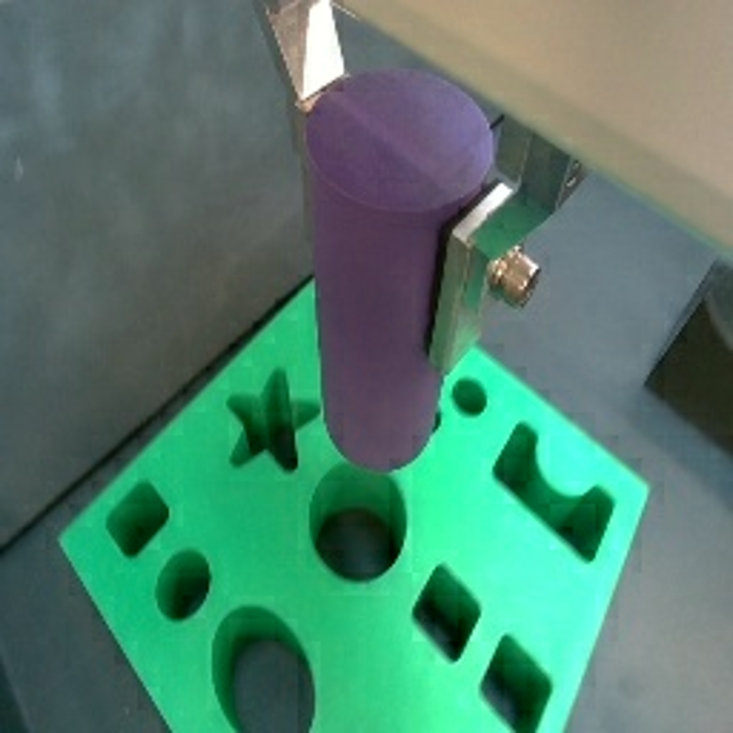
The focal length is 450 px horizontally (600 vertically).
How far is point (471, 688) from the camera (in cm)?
20.1
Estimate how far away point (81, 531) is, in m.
0.229
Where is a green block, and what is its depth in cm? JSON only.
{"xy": [488, 599], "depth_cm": 21.9}
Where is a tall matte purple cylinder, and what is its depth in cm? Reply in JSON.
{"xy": [393, 156], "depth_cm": 11.3}
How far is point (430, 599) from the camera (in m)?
0.255
